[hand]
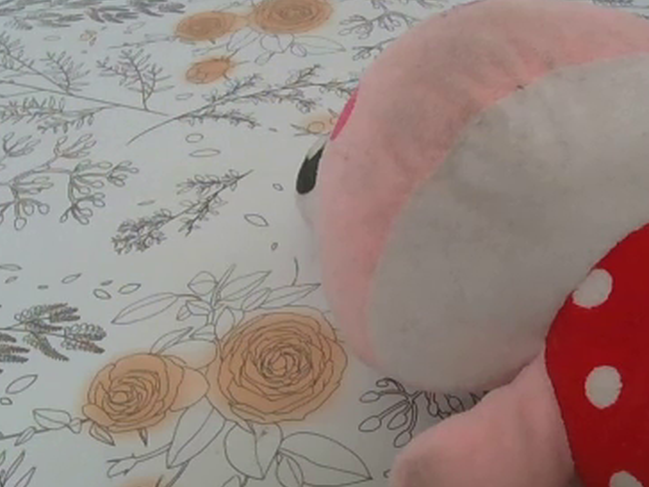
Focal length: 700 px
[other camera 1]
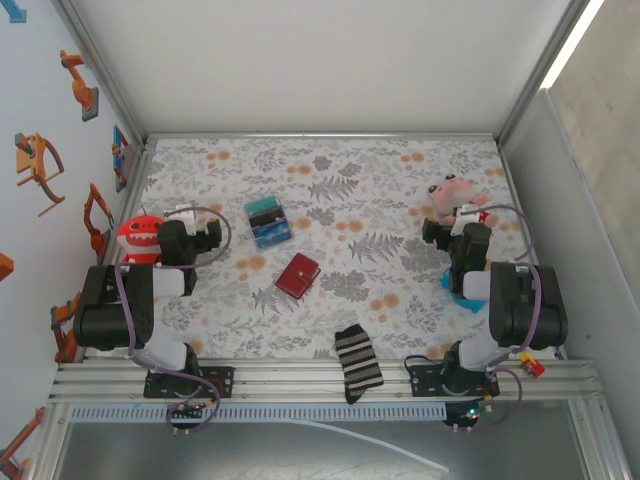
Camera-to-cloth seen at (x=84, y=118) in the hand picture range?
about 30.2 cm
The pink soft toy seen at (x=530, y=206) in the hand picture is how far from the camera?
about 14.0 cm
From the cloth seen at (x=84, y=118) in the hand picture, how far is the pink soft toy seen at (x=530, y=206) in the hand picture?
about 21.8 cm
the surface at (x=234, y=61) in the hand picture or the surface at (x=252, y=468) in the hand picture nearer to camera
the surface at (x=252, y=468) in the hand picture
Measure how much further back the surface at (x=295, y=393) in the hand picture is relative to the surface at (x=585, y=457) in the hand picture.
about 6.3 cm
